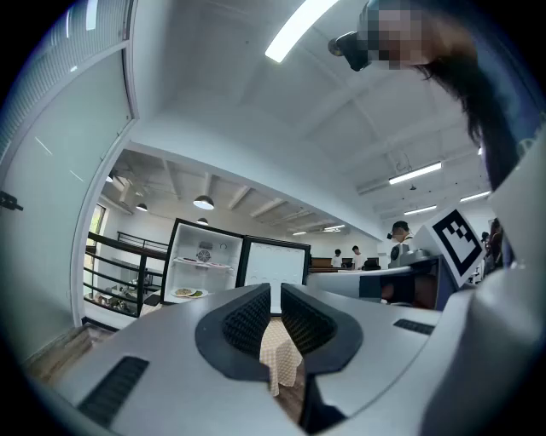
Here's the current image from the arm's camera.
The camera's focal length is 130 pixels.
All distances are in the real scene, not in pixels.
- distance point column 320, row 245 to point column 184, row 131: 6.1 m
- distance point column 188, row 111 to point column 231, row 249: 2.7 m
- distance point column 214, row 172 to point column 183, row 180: 3.4 m
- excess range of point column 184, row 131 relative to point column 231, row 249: 0.7 m
